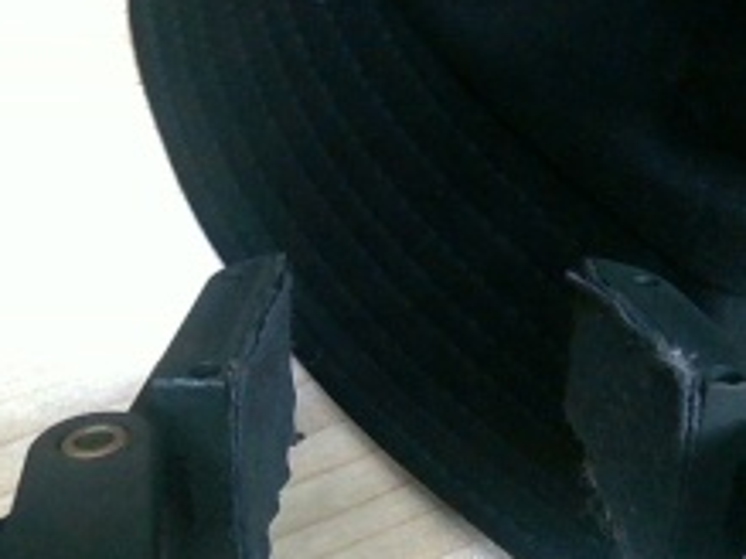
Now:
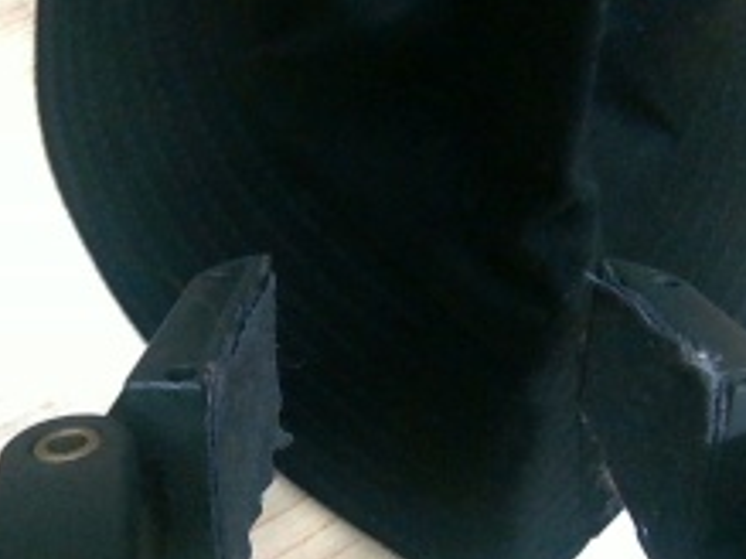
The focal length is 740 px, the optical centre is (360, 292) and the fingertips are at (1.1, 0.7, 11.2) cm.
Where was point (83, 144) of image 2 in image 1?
[180, 46]
